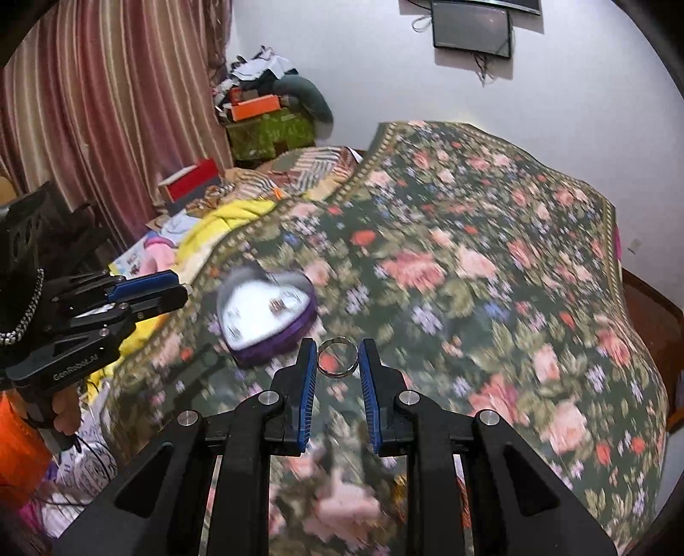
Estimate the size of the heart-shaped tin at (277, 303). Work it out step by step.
Physical size ≈ 9.7 cm
Opposite edges: (218, 328), (314, 289)
Size in the image = √((314 - 218)² + (328 - 289)²) = 104 px
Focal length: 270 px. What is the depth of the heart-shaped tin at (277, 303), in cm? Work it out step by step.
Distance = focal length · physical size / size in the image = 270 · 9.7 / 104 = 25.2 cm
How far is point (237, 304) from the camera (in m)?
0.256
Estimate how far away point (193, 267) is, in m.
0.381
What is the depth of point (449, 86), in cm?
100.4
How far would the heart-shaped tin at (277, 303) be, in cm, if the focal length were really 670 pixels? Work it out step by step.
Distance = focal length · physical size / size in the image = 670 · 9.7 / 104 = 62.5 cm
